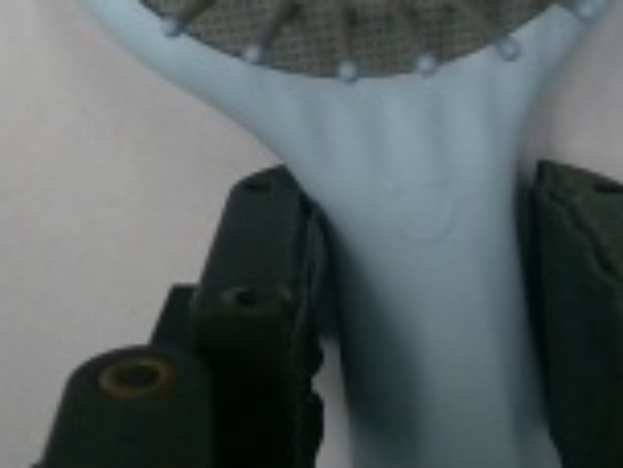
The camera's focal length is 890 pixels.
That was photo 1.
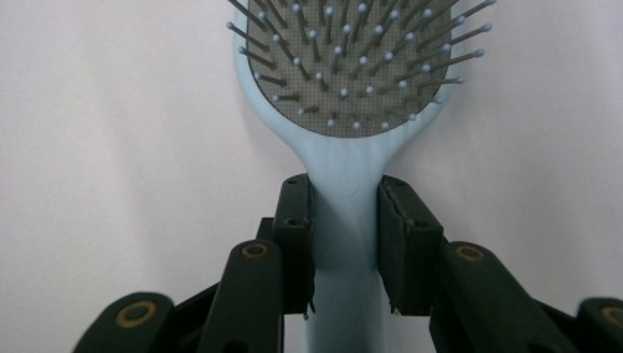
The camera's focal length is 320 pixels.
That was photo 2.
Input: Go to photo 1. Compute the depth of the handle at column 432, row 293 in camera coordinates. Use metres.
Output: 0.084
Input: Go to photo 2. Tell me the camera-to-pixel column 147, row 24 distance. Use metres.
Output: 0.126
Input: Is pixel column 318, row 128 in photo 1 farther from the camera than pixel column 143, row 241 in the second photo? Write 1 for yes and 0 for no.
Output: 0
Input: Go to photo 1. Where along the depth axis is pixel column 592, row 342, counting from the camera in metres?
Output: 0.075
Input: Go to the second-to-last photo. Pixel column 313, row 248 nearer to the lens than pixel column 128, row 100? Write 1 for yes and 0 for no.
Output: 1
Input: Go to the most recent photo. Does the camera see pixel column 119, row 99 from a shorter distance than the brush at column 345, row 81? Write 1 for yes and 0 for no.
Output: 0
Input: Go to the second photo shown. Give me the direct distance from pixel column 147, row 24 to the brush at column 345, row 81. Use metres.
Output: 0.093
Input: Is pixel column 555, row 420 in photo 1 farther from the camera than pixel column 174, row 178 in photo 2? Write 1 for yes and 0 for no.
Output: 0
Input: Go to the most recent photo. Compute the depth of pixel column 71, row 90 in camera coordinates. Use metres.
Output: 0.131
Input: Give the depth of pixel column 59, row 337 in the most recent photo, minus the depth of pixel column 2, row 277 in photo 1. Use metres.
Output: 0.023
